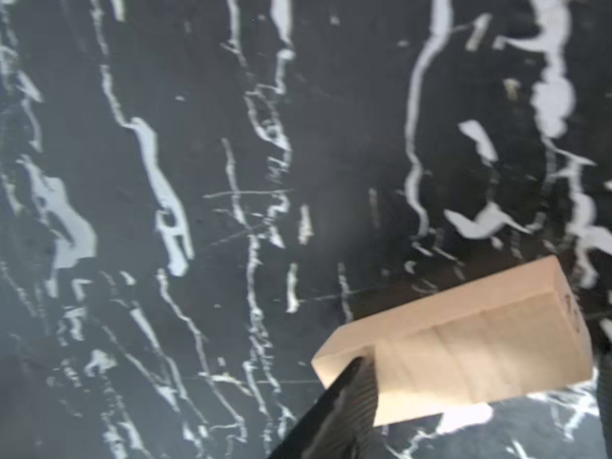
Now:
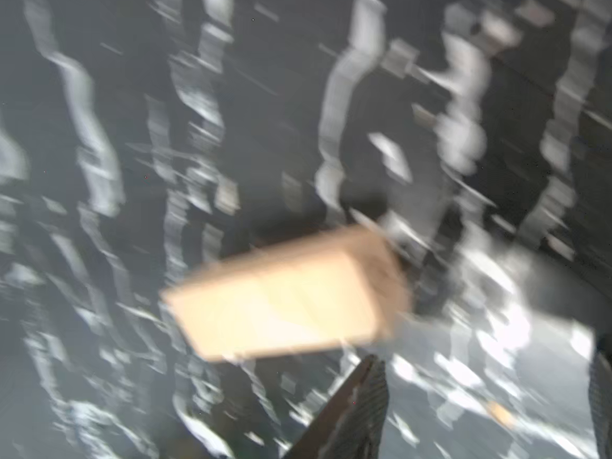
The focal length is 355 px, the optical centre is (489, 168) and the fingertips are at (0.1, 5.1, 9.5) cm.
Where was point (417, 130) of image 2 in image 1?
[510, 107]
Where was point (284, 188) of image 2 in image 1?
[371, 205]
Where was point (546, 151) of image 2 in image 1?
out of view
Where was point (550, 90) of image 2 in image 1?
out of view
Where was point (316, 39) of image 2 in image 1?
[395, 36]
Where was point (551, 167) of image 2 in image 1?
out of view
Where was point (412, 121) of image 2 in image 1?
[505, 98]
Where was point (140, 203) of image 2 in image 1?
[216, 256]
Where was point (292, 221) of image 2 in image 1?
[380, 240]
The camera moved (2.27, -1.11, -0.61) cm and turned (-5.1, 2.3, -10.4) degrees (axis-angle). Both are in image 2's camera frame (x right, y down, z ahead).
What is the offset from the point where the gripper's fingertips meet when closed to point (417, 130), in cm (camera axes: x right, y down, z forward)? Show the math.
Match in image 1: (510, 107)
Lens distortion: small
Without the rotation = (510, 107) rotated by (5.1, -2.3, 10.4) degrees = (510, 78)
Disparity in x = 510 − 417 = 93 px
Pixels from centre = 510 − 489 = 21 px
Depth = (focal length × move right − pixels from centre × move ahead) / disparity = (355 × 2.27 − 21 × (-0.61)) / 93 = (805.85 − (-12.81)) / 93 = 818.66 / 93 = 8.8 cm
Right of the camera = (x − centre x) × depth / focal length = (417 − 489) × 8.8 / 355 = -1.8 cm
Down from the camera = (y − centre y) × depth / focal length = (130 − 168) × 8.8 / 355 = -0.9 cm
Offset = (right, down, depth) − fingertips = (-1.8, -0.9, 8.8) − (0.1, 5.1, 9.5) = (-1.9, -6.0, -0.7) cm
Between the fingers? no
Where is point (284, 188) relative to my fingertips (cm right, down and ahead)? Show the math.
Match in image 1: (371, 205)
Lens distortion: small
Without the rotation = (371, 205) rotated by (5.1, -2.3, 10.4) degrees = (353, 150)
Disparity in x = 353 − 284 = 69 px
Pixels from centre = 353 − 489 = -136 px
Depth = (focal length × move right − pixels from centre × move ahead) / disparity = (355 × 2.27 − (-136) × (-0.61)) / 69 = (805.85 − 82.96) / 69 = 722.89 / 69 = 10.5 cm
Right of the camera = (x − centre x) × depth / focal length = (284 − 489) × 10.5 / 355 = -6.1 cm
Down from the camera = (y − centre y) × depth / focal length = (188 − 168) × 10.5 / 355 = 0.6 cm
Offset = (right, down, depth) − fingertips = (-6.1, 0.6, 10.5) − (0.1, 5.1, 9.5) = (-6.2, -4.5, 1.0) cm
Between the fingers? no
